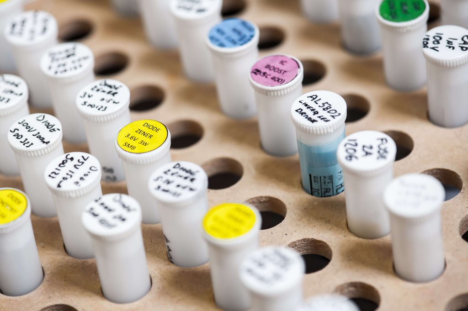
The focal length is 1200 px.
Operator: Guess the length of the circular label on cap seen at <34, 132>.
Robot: Approximately 2.2cm.
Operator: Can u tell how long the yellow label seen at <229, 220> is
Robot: About 1.9cm.
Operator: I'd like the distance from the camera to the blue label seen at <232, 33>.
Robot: Its depth is about 51.0cm.
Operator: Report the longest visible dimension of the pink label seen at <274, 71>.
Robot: My estimate is 2.0cm.
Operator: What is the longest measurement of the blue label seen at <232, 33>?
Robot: My estimate is 2.0cm.
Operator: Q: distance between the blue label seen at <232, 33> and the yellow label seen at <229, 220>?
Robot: approx 11.0cm
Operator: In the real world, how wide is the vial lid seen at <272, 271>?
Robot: About 2.2cm, judging by the image.
